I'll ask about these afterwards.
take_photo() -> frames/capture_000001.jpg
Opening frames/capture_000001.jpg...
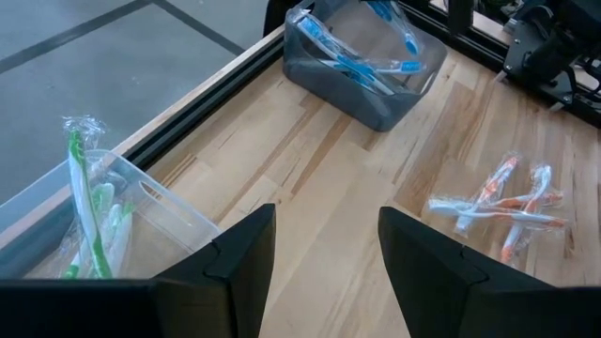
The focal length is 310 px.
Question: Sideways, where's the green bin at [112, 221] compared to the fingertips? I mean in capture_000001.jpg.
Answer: 168mm to the left, approximately.

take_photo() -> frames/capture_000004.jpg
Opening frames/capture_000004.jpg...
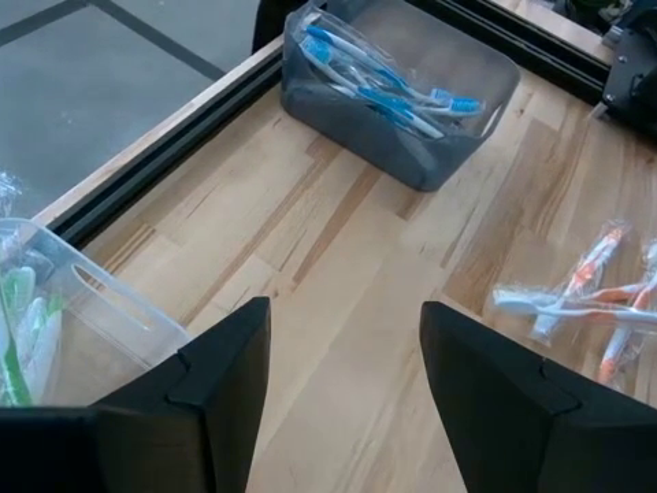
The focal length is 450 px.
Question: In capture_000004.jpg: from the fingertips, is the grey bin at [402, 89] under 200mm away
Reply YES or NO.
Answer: NO.

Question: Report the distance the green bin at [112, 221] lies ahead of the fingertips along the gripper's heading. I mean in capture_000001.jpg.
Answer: Something like 124mm.

